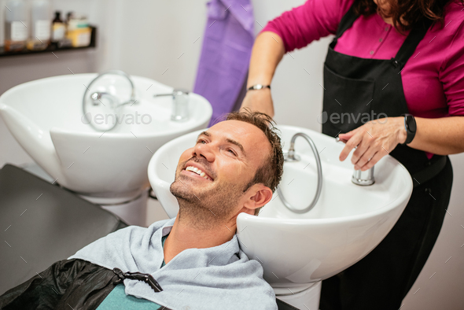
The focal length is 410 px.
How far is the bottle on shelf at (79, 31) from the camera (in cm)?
217.6
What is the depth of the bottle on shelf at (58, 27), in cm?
205.7
